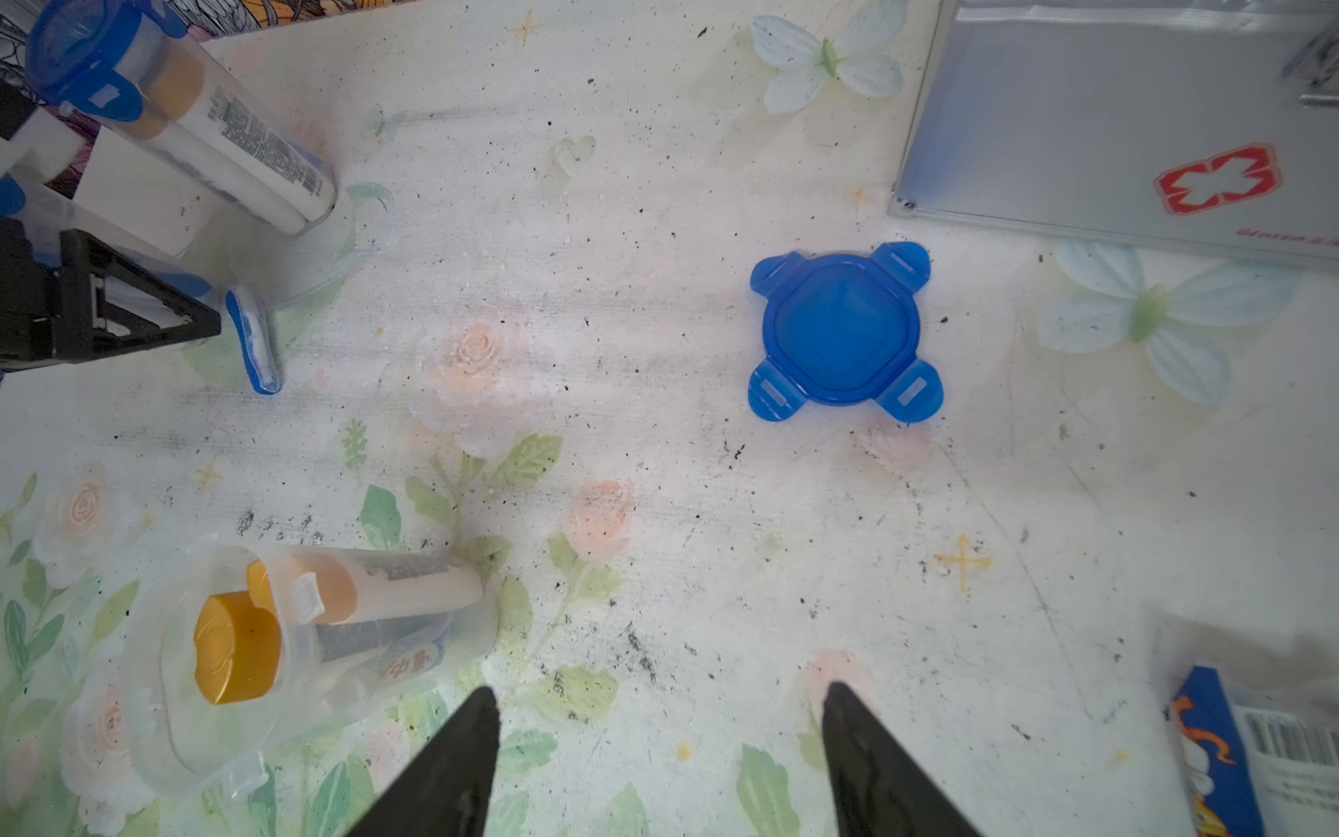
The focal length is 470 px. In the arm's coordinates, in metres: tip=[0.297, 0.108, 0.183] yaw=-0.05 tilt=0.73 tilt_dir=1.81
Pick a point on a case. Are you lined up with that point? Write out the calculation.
Case: at (1123, 131)
Going straight down, the gripper lands at: (736, 611)
Offset right in the picture: about 0.174 m
Offset up in the picture: about 0.194 m
Picture right, in the arm's axes = (cos(yaw), sin(yaw)) = (cos(-0.05), sin(-0.05)) = (0.999, -0.050)
Picture up, in the arm's axes = (-sin(yaw), cos(yaw)) = (0.050, 0.999)
Move = offset right * picture right + offset up * picture up = 0.174 * (0.999, -0.050) + 0.194 * (0.050, 0.999) = (0.184, 0.185) m
Target = tip + move = (0.297, 0.108) + (0.184, 0.185) = (0.481, 0.293) m
Distance to move = sqrt(0.184^2 + 0.185^2) = 0.261 m
Lined up (within 0.02 m)? 0.261 >= 0.02, so no
